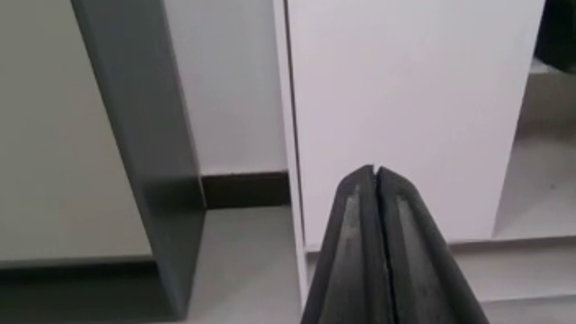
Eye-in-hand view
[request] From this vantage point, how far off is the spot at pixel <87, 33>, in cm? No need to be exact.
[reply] 53 cm
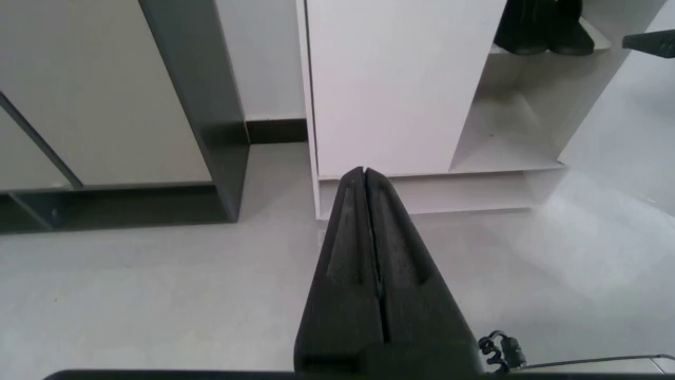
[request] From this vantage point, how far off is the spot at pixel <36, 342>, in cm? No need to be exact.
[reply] 59 cm
